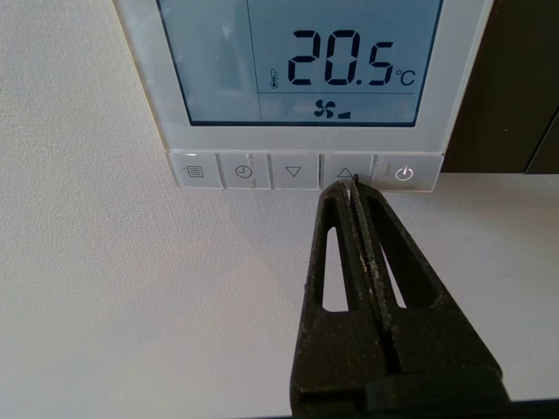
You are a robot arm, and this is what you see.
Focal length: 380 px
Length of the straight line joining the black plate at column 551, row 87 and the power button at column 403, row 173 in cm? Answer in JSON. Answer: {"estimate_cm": 4.5}
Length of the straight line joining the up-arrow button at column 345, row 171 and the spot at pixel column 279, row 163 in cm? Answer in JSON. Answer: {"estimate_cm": 2.0}
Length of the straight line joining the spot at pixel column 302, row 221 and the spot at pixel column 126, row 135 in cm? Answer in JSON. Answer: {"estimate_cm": 7.1}
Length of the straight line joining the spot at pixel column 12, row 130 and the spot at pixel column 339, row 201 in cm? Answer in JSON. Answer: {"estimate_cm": 11.0}
